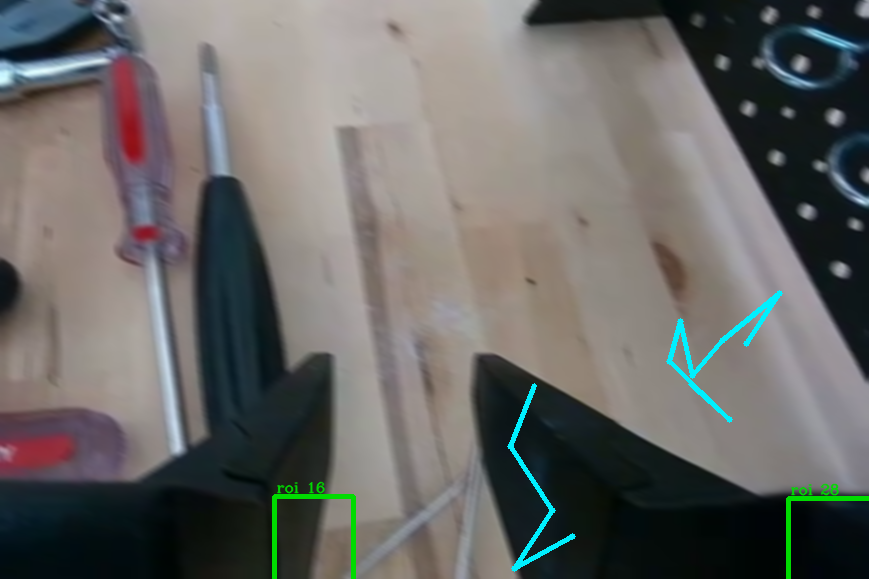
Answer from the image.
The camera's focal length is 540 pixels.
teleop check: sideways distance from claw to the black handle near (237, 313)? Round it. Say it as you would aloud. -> Five centimetres left.
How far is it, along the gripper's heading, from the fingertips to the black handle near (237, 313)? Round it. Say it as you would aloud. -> Seven centimetres.
